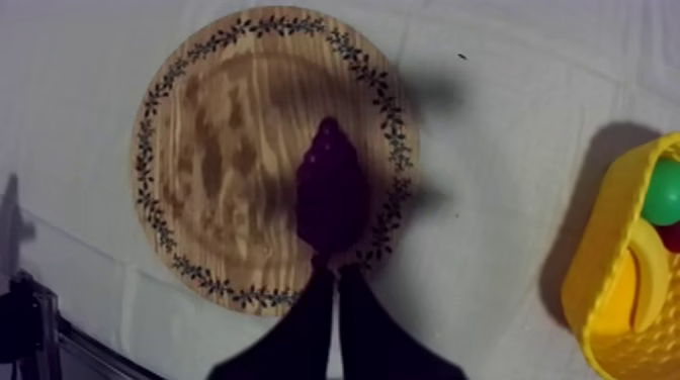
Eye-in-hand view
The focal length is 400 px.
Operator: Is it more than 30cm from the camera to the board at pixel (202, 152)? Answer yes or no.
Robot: yes
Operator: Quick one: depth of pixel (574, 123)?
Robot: around 33.9cm
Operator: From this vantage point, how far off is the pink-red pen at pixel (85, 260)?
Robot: pink-red pen not found
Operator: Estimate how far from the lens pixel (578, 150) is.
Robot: around 34.0cm
